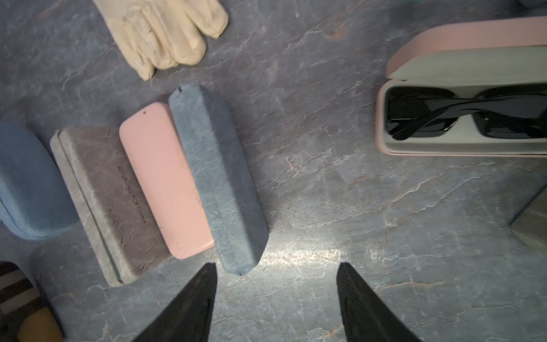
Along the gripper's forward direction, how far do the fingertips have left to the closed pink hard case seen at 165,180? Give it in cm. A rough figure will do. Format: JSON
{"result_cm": 12}
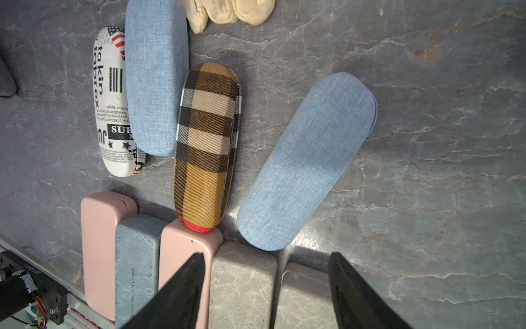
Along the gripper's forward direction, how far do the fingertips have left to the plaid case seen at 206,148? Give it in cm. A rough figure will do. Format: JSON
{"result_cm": 9}
